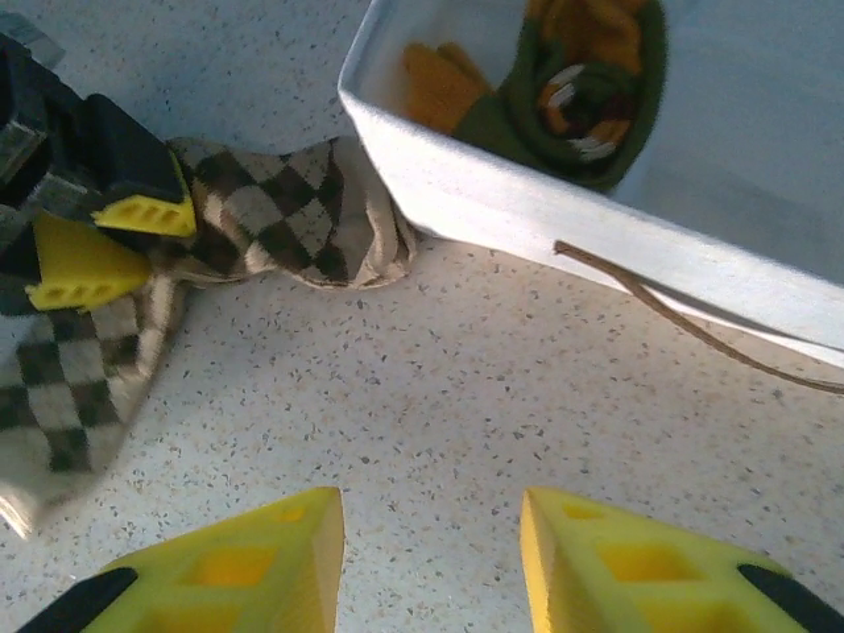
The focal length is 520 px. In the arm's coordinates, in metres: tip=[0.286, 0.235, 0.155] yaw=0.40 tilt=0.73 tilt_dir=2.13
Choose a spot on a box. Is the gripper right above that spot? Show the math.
Box: pixel (528, 218)
Going straight down, the gripper lands at: (477, 479)
Gap right in the picture ≈ 0.025 m
Gap up in the picture ≈ 0.088 m
Picture right, in the arm's axes = (cos(yaw), sin(yaw)) = (cos(0.40), sin(0.40)) = (0.921, 0.389)
Picture up, in the arm's axes = (-sin(yaw), cos(yaw)) = (-0.389, 0.921)
Move = gap right × picture right + gap up × picture up = 0.025 × (0.921, 0.389) + 0.088 × (-0.389, 0.921) = (-0.011, 0.091) m
Goal = tip + move = (0.286, 0.235) + (-0.011, 0.091) = (0.275, 0.326) m
Length of the move = √((-0.011)² + 0.091²) = 0.092 m
Lined up (within 0.02 m)? 0.092 ≥ 0.02, so no
